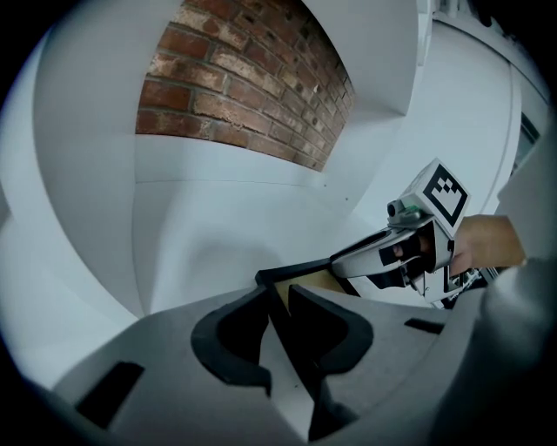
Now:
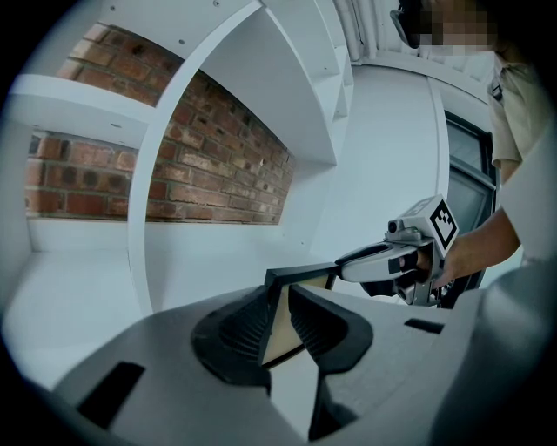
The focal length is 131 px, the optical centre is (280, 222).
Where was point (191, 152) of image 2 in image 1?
[230, 53]
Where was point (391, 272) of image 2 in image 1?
moved
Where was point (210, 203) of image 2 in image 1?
[247, 125]
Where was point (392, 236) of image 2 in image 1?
moved
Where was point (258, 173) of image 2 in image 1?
[310, 101]
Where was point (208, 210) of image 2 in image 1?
[243, 134]
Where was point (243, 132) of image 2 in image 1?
[299, 45]
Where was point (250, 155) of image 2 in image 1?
[304, 75]
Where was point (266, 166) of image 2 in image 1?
[320, 96]
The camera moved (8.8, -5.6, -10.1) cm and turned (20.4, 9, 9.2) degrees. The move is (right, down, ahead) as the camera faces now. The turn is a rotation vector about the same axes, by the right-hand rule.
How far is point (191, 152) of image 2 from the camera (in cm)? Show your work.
In image 1: (230, 53)
Lens distortion: too large to triangulate
Estimated depth ≈ 35.1 cm
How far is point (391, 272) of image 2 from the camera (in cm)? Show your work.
In image 1: it moved, so can't triangulate
Estimated depth ≈ 12.7 cm
